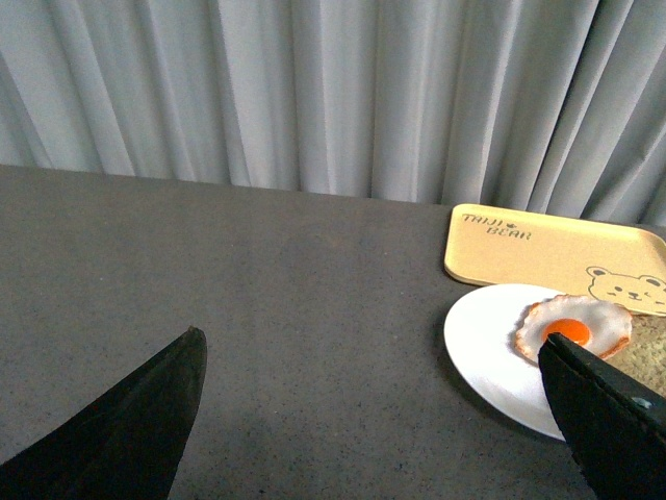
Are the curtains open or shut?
Shut
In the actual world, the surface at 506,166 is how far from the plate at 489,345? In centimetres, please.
~40.2 centimetres
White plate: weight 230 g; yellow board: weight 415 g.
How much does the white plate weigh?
The white plate weighs 230 g.
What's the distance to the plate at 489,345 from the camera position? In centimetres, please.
~43.4 centimetres
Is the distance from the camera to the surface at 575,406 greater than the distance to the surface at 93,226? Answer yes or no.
no
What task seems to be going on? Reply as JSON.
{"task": "unclear, possibly moving a fried egg on or off a plate"}
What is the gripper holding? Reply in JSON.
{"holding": null}
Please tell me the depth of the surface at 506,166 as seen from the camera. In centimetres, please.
~71.7 centimetres
